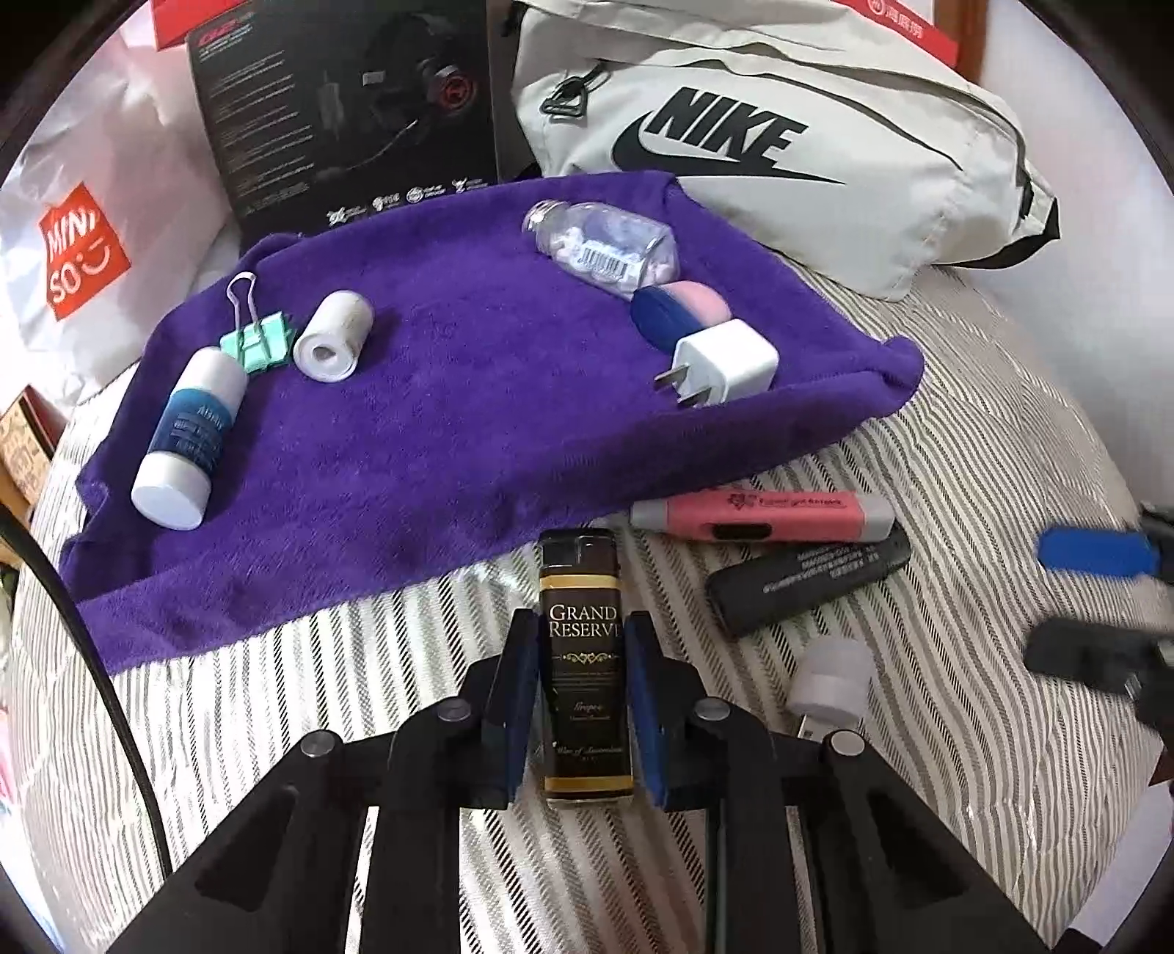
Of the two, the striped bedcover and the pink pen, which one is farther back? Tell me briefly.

My answer is the pink pen.

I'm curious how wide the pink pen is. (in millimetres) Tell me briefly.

I'd put it at 15 mm.

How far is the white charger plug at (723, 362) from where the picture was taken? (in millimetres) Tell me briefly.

Depth: 141 mm.

